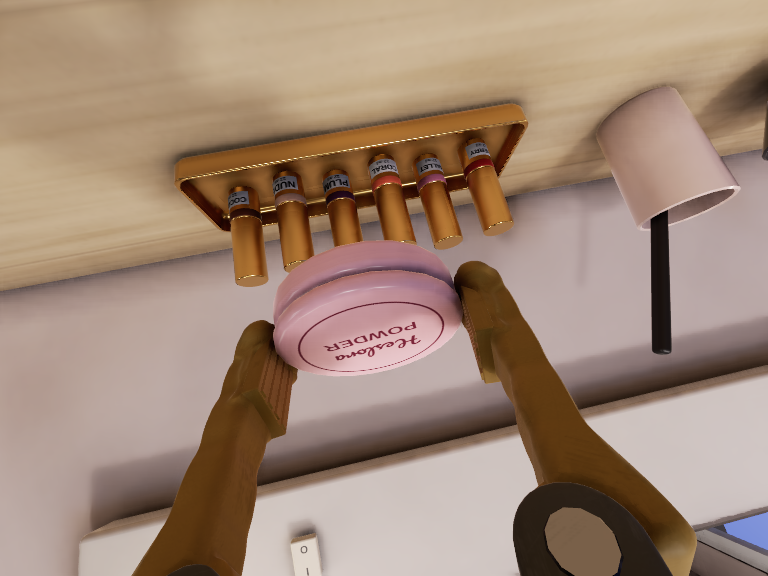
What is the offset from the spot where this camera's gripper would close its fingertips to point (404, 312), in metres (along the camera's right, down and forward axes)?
(0.012, -0.006, -0.023)

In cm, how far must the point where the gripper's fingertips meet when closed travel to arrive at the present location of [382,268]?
3.8

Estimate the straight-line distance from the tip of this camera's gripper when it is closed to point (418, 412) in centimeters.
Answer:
19.0

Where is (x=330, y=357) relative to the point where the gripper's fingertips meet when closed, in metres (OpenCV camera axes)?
(-0.016, 0.013, -0.005)

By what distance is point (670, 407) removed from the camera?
26.5cm

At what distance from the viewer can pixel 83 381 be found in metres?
0.300

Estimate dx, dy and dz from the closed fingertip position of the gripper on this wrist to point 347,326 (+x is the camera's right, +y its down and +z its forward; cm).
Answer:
(-0.7, -0.1, -2.3)

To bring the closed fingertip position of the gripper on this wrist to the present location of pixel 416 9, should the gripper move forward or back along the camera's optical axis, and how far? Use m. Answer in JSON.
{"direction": "forward", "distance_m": 0.023}

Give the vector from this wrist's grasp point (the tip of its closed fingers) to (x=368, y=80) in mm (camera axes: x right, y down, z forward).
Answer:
(-4, -133, 53)

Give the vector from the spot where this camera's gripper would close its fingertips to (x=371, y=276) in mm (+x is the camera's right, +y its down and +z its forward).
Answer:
(1, -18, -37)

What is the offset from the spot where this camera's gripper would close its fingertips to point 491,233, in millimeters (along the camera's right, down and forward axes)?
(84, -54, 107)

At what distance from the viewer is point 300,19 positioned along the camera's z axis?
5.96 inches

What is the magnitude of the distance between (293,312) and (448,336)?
0.065 meters

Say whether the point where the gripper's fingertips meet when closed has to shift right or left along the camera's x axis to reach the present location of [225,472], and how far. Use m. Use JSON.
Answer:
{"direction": "left", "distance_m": 0.033}

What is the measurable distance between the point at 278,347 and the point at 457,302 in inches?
2.55

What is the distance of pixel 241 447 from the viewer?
9.0 cm

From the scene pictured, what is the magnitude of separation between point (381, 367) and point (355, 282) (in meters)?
0.063

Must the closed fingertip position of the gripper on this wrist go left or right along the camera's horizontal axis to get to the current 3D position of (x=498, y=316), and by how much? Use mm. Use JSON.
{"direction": "right", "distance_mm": 40}

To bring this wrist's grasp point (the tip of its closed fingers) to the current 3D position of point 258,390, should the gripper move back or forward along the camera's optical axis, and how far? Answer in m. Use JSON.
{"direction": "back", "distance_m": 0.035}

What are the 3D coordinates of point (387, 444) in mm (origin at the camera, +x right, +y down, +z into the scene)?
(3, 136, 287)
